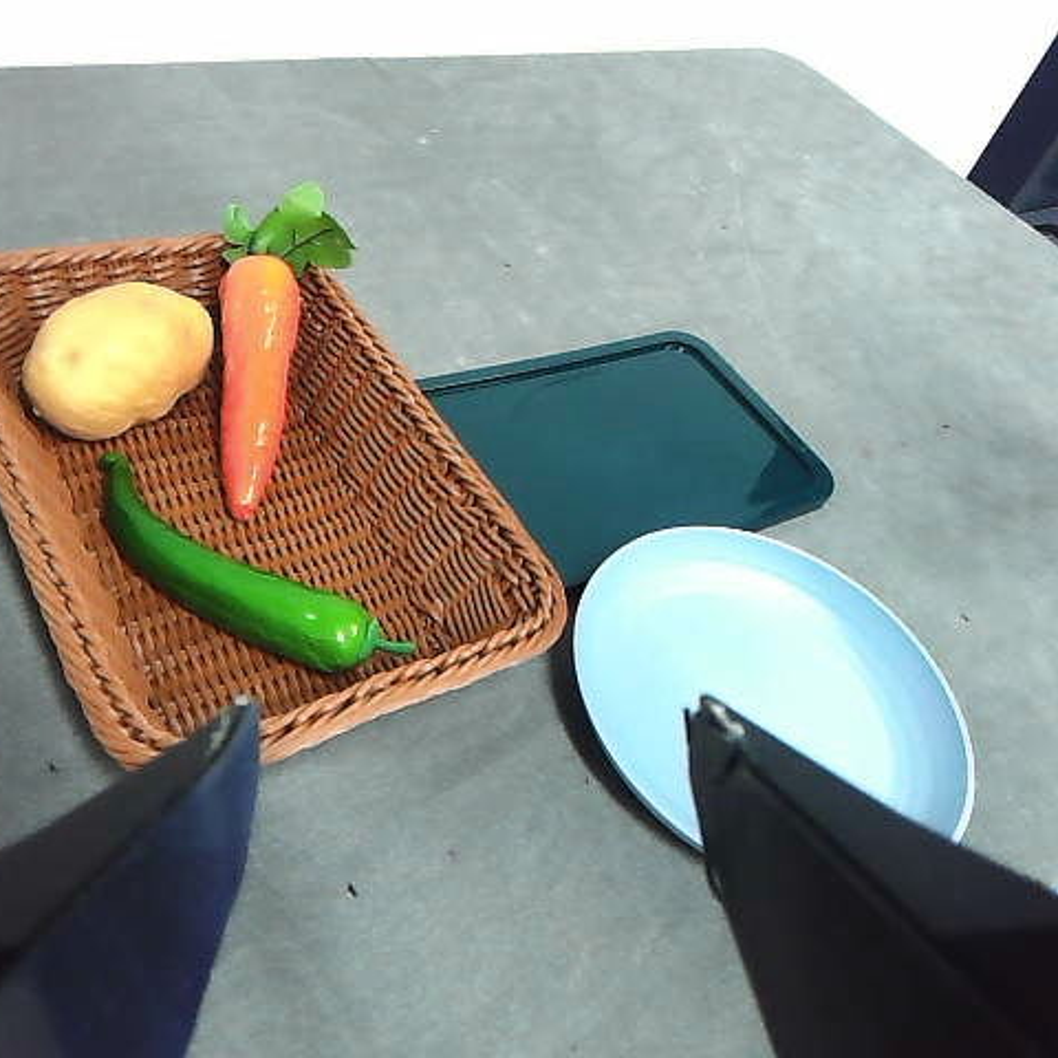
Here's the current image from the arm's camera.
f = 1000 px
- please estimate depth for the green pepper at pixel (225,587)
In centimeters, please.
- 41.1 cm
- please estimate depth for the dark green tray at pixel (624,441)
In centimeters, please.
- 59.3 cm
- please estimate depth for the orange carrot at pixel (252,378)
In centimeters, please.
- 47.6 cm
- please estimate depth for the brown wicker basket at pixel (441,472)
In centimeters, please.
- 45.8 cm
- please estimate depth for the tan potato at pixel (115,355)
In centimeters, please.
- 44.7 cm
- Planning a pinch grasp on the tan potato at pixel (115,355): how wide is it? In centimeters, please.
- 6.3 cm
